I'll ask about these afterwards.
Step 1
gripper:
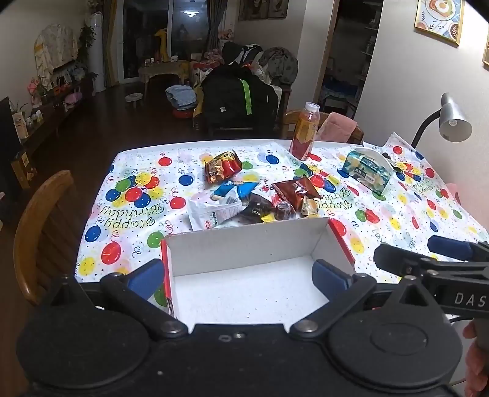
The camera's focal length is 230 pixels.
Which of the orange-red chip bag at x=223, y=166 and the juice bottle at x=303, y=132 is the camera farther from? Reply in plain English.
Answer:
The farther one is the juice bottle.
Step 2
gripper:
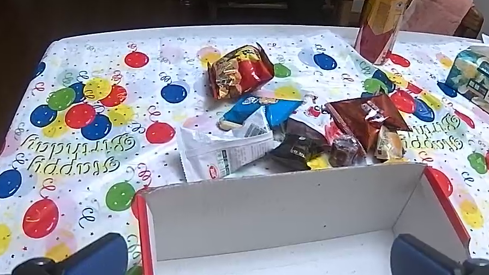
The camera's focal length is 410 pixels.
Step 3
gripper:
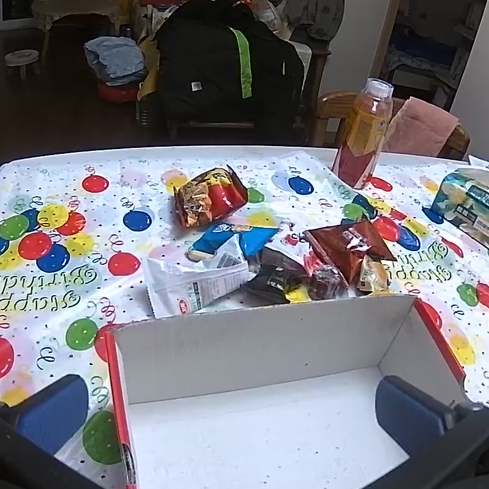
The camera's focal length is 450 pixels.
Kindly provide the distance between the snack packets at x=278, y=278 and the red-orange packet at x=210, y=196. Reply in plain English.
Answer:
Estimated: 149 mm.
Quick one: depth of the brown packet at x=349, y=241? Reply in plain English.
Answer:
I'd say 537 mm.
